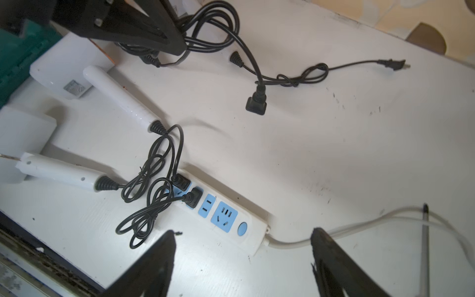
Prompt: Along the gripper's pointing direction, would the power strip lie beyond a 30 cm advance? Format: JSON
Response: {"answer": false}

Prompt: Advance the TCP 20 cm along its approach direction: would it remain short of the black plug near (192, 197)? Format: JSON
Response: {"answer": false}

Prompt: I need to line up with the black plug near (192, 197). How far sideways in centimeters? Format: JSON Positive means right.
Response: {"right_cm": -7.8}

Prompt: Which side of the fingers is the power strip on, and how far over in centimeters? Format: JSON Count right as positive.
Response: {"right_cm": -2.6}

